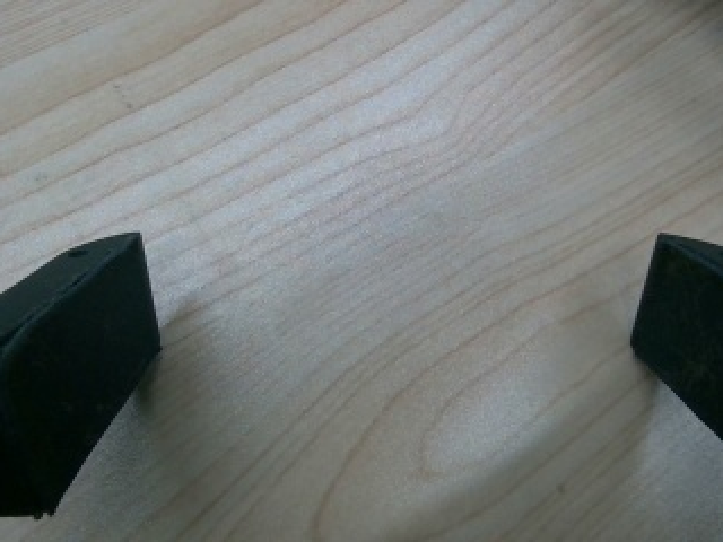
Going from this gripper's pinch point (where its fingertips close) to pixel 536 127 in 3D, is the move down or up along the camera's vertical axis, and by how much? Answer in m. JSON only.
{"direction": "up", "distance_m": 0.038}

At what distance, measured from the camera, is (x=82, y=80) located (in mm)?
142

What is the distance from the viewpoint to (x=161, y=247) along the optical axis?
12.9 cm

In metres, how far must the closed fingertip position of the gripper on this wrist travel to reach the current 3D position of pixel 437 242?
0.03

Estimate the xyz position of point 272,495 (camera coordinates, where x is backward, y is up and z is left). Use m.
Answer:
(-0.112, -0.052, 0.021)

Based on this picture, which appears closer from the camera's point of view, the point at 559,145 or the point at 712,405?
the point at 712,405

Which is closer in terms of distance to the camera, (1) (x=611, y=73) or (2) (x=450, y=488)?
(2) (x=450, y=488)

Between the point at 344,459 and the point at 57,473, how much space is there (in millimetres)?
65

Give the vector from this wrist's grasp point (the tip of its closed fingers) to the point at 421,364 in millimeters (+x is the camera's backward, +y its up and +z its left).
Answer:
(-15, -28, -9)

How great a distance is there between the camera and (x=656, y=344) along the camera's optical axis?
9.2cm

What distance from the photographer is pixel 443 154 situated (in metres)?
0.14

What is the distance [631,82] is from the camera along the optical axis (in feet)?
0.49

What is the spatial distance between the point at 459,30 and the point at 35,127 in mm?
128

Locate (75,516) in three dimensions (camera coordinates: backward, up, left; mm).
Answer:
(-89, -44, 52)

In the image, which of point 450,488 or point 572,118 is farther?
point 572,118

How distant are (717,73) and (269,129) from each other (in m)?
0.14

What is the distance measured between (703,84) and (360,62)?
108mm

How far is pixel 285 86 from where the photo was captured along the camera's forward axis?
0.14m

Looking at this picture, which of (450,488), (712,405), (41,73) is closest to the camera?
(712,405)

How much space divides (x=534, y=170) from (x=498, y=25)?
0.05 meters

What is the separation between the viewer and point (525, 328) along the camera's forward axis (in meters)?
0.13

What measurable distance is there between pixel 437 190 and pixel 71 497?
108 mm

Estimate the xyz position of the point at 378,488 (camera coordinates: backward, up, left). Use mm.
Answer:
(-114, -51, -4)

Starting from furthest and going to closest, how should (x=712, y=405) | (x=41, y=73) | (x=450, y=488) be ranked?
(x=41, y=73) → (x=450, y=488) → (x=712, y=405)

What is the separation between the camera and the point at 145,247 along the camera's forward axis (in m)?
0.13

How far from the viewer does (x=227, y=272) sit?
127 mm

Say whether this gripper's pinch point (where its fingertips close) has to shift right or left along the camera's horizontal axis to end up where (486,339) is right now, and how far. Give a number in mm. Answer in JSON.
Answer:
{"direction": "right", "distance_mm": 26}
